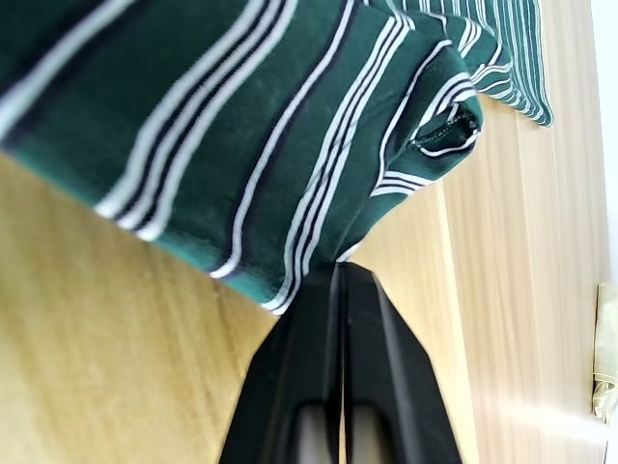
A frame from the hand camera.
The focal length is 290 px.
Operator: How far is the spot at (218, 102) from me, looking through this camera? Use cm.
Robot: 8.1 centimetres
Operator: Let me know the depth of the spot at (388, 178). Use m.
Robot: 0.112 metres
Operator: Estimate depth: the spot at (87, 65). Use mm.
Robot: 66 millimetres
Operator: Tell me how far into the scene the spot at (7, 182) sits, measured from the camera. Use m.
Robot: 0.067 metres
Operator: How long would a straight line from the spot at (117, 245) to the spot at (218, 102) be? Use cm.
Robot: 4.7 centimetres
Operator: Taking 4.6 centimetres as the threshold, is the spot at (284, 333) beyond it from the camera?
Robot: yes
